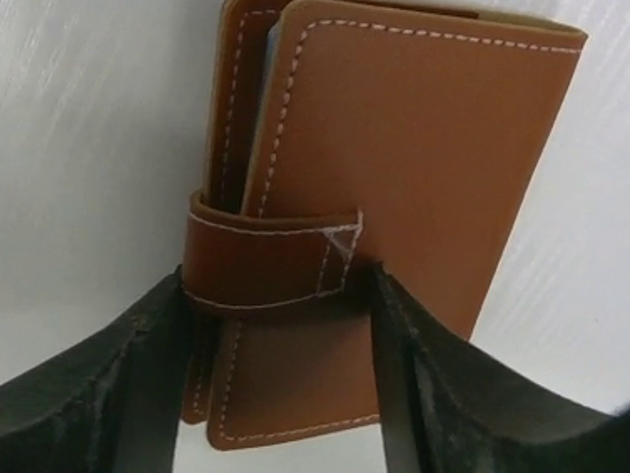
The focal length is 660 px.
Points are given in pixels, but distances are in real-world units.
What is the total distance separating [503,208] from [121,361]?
0.310ft

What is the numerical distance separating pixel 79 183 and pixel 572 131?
11.9 cm

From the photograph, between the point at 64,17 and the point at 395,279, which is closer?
the point at 64,17

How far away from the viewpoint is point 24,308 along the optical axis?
0.149m

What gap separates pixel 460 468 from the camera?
0.067 metres

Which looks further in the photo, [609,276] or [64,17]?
[609,276]

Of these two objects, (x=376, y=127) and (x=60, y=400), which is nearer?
(x=60, y=400)

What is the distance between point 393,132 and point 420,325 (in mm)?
39

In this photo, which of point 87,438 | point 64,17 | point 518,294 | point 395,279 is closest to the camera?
point 87,438

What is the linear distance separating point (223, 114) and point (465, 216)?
60mm

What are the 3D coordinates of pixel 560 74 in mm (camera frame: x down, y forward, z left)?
(-34, 137, -52)

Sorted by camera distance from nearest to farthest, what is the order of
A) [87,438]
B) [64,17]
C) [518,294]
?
[87,438]
[64,17]
[518,294]

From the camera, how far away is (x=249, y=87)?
121 millimetres

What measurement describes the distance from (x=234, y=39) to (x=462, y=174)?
0.057 m

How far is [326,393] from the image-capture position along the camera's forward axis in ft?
0.524

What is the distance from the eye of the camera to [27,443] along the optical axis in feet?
0.206

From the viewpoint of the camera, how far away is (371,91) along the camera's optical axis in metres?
0.121

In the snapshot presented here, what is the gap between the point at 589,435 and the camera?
42 millimetres

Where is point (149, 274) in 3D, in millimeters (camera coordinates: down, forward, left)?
(9, 153, 39)

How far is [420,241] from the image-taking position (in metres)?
0.146

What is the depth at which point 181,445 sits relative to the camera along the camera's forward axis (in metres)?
0.186

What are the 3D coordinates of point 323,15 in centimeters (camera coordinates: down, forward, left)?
(-3.7, 10.9, -0.1)

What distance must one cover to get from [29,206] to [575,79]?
0.421 ft
